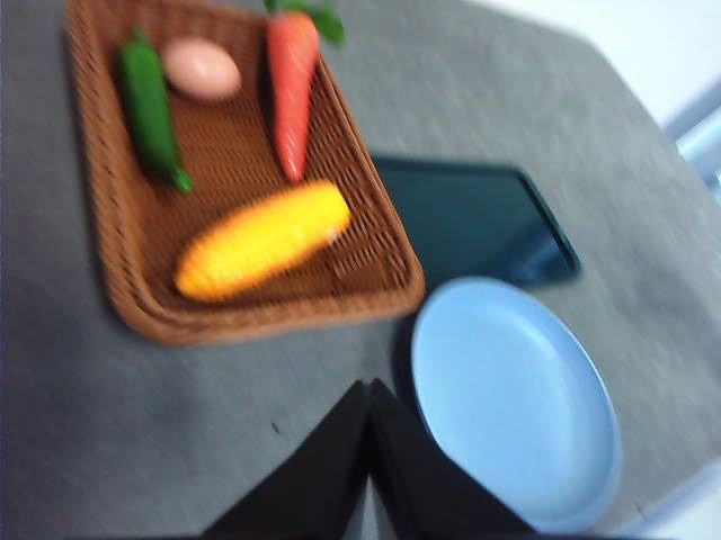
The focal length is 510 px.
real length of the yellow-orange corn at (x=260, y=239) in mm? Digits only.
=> 129
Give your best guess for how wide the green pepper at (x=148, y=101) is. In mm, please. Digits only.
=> 28
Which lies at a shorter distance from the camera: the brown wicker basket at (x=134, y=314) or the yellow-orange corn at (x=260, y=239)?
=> brown wicker basket
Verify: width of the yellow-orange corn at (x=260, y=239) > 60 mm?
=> no
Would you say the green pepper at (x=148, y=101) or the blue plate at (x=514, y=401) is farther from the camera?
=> blue plate
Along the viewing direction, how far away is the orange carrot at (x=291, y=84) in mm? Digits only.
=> 410
